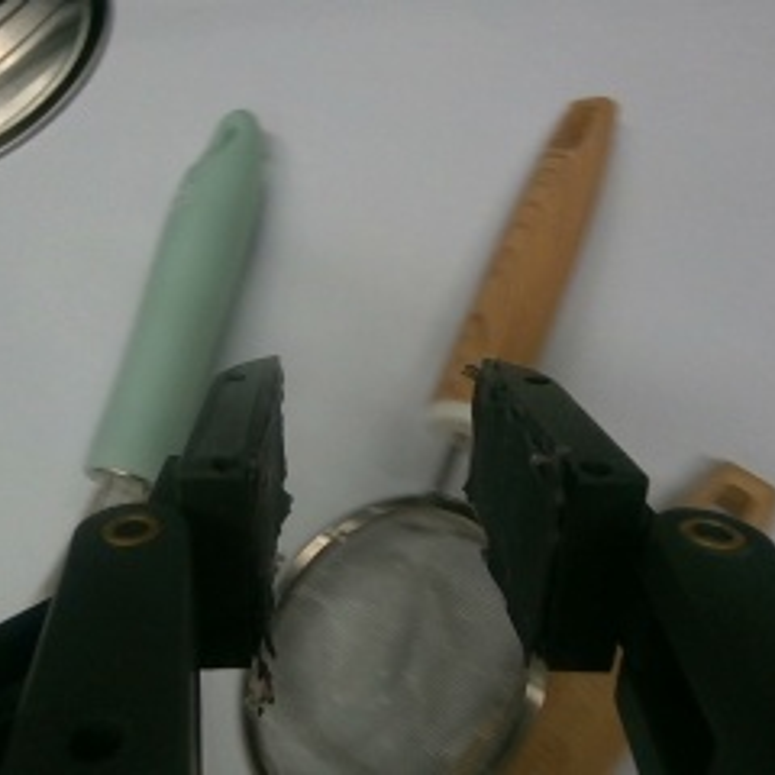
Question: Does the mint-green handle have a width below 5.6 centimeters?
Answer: Yes

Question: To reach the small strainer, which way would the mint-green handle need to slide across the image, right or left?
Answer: Right

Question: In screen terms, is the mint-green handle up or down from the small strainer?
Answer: Up

